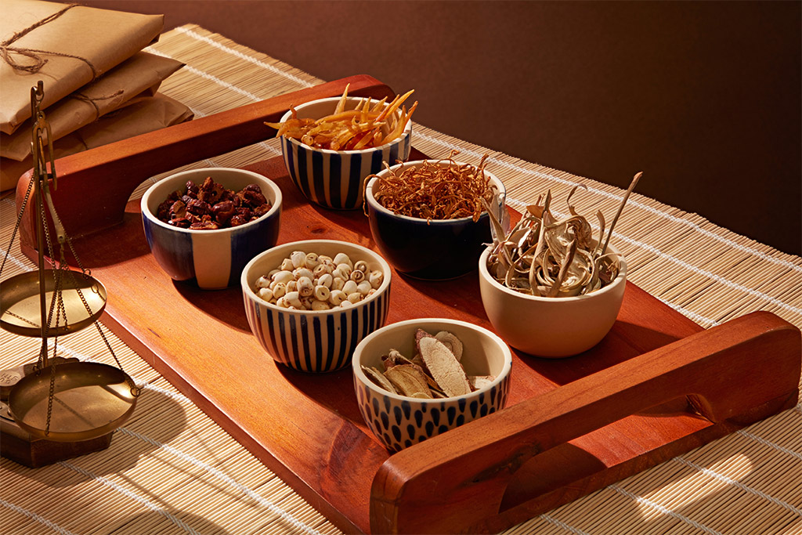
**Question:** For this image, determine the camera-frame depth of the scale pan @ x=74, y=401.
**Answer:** 896 mm.

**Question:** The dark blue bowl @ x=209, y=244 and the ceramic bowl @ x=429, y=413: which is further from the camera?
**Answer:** The dark blue bowl is farther.

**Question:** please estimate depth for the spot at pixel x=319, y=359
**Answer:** About 1002 mm from the camera.

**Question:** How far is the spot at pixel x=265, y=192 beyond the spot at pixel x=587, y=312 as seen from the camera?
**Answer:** 165 mm behind.

